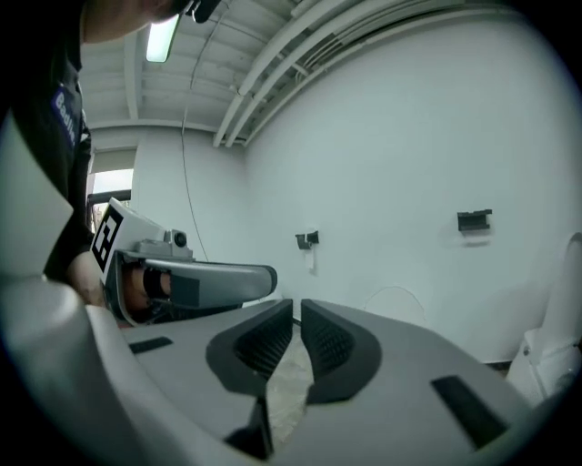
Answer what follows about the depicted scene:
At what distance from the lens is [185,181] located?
1.444m

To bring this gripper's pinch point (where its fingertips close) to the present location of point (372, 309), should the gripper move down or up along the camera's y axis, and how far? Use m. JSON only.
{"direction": "down", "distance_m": 0.337}

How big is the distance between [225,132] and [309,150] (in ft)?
4.925

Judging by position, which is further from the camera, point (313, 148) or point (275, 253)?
point (275, 253)

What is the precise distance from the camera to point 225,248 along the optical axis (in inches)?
66.81

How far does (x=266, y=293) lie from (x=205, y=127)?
2365 millimetres

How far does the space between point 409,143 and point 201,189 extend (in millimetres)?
2154

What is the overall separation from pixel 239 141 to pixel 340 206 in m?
1.898

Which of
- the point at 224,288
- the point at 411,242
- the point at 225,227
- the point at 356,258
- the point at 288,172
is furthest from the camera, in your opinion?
the point at 225,227

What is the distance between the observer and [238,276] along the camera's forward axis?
0.086 metres

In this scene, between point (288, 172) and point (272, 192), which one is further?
point (272, 192)

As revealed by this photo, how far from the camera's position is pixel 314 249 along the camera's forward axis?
3.948 feet

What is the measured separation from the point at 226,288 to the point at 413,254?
37.35 inches

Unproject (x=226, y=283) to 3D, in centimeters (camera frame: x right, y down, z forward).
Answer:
(-4.4, 3.5, 8.2)

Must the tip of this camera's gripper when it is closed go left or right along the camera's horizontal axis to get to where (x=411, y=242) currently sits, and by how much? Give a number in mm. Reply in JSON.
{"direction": "right", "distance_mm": 699}

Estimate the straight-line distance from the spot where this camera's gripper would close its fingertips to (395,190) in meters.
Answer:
0.908

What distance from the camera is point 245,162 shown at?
1.973 metres

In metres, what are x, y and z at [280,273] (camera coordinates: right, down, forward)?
(-0.157, 0.517, 1.600)

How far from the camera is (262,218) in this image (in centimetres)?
175.7

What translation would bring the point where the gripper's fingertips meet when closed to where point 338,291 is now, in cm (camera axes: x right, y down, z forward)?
(38.3, 45.7, 94.9)

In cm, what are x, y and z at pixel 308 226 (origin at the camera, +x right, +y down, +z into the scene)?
(13.5, -3.9, 121.7)

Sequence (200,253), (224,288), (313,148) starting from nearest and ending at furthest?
(224,288) < (313,148) < (200,253)

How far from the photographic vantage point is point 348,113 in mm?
807

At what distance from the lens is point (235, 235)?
1.801m

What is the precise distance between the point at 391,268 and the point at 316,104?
1.472 m

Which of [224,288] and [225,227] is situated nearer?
[224,288]

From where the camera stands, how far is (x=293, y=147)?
1245mm
